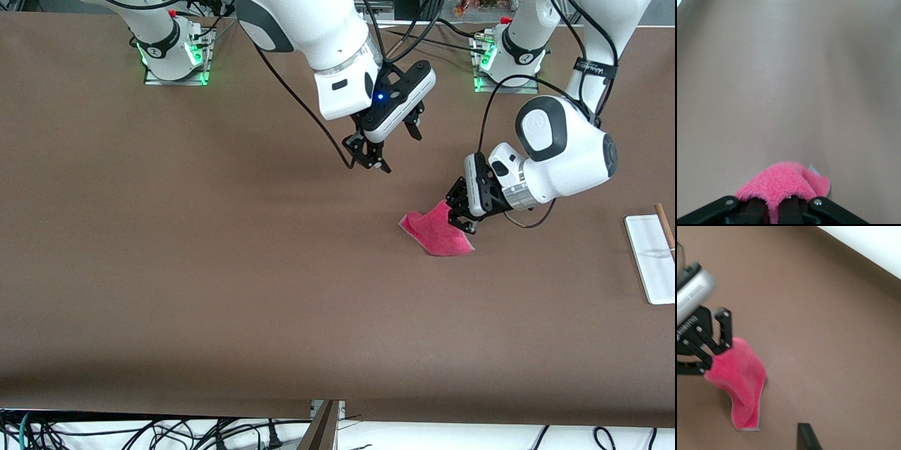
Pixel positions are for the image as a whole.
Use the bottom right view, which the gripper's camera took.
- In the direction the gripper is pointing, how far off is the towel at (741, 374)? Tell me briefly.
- The approach depth from the fingertips to the towel at (741, 374) is about 27.7 cm.
